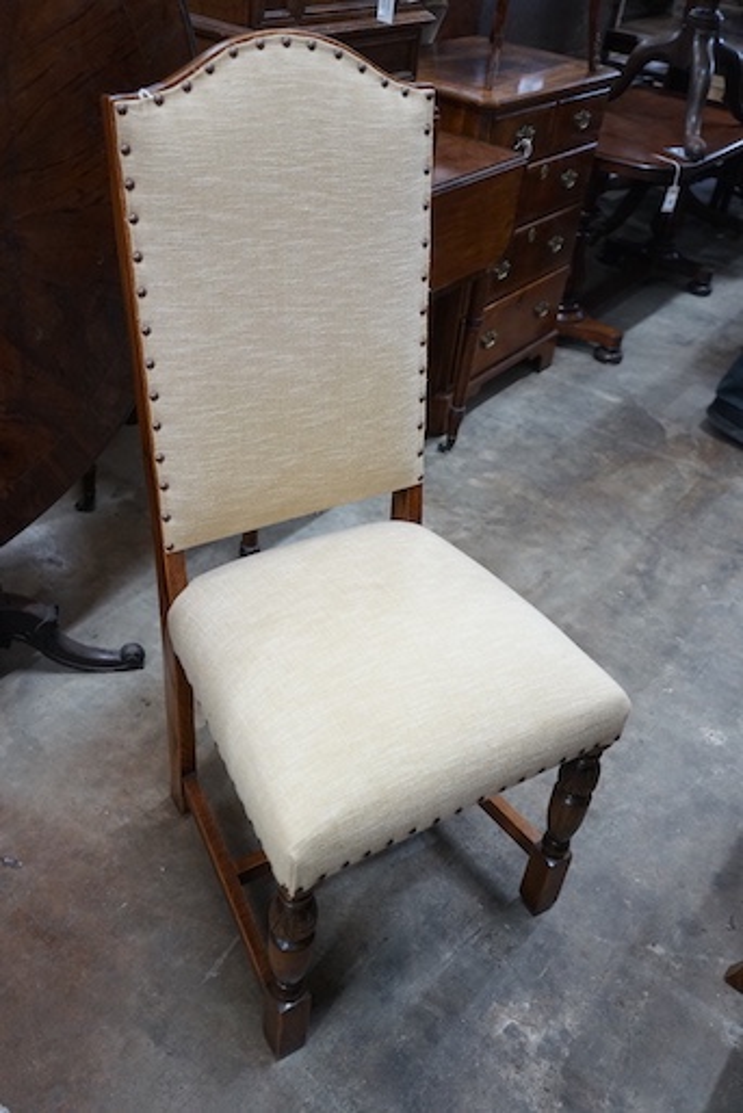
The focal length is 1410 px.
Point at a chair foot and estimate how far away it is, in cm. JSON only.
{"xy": [289, 971], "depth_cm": 192.1}
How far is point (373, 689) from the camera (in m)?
1.886
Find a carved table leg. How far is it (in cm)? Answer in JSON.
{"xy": [572, 299], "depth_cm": 416.8}
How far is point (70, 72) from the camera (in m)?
2.180
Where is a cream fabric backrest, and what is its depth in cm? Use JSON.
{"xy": [276, 280], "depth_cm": 194.8}
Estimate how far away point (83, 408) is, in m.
2.441
